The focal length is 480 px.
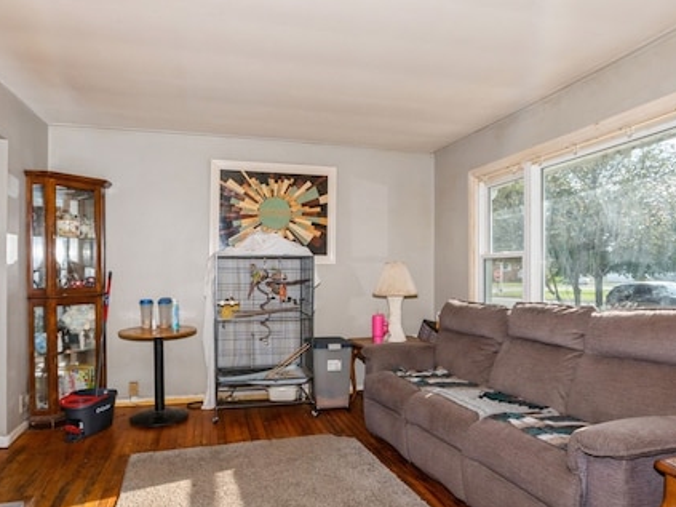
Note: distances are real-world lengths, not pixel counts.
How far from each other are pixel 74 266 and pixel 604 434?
381 cm

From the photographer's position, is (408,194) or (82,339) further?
(408,194)

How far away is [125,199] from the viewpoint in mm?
4219

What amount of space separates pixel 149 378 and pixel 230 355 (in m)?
0.74

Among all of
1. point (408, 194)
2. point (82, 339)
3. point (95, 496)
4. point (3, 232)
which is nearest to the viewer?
point (95, 496)

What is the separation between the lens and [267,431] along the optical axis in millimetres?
3613

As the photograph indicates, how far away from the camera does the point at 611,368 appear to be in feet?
7.99

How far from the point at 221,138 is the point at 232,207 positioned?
658 mm

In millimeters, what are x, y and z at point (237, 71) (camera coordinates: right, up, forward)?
(-631, 1133, 2941)

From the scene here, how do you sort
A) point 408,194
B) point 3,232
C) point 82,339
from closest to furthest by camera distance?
point 3,232 < point 82,339 < point 408,194

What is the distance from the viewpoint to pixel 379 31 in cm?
249

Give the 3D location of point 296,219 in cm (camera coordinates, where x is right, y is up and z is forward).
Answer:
(-41, 32, 461)

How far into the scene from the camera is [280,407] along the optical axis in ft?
13.9

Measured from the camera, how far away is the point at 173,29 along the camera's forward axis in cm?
241

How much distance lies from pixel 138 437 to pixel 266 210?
2196 millimetres

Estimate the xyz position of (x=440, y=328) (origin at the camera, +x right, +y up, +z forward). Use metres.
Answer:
(0.80, -0.59, 3.86)

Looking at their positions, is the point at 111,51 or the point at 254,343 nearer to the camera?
the point at 111,51

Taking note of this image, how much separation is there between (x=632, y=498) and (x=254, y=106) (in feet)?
10.4

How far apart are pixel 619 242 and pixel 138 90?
3.32 m

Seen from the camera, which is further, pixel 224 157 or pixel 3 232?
pixel 224 157

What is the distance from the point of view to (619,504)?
1.73 metres

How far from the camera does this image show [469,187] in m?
4.45

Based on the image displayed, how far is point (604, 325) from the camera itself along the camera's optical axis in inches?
99.7
